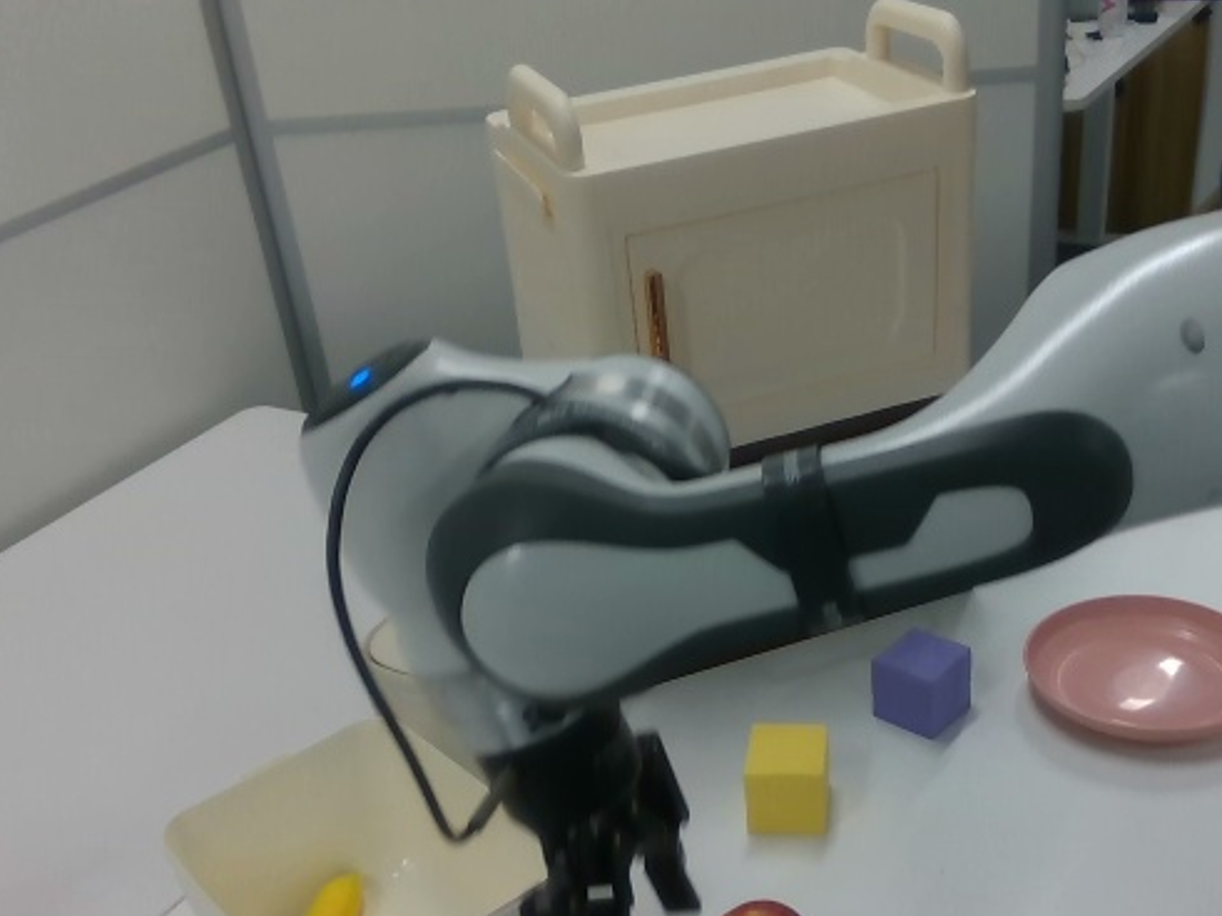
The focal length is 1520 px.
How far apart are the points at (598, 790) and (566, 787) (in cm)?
1.6
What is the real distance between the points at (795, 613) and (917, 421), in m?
0.081
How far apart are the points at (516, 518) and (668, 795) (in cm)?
31.1
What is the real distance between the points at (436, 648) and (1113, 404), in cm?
30.9
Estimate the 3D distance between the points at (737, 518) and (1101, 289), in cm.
15.6
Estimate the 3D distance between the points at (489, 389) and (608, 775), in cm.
19.8
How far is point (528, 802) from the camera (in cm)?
71.7
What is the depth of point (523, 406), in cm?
63.0
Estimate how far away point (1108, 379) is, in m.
0.525
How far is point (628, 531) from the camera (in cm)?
53.6
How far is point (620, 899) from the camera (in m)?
0.745
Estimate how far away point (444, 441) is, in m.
0.632
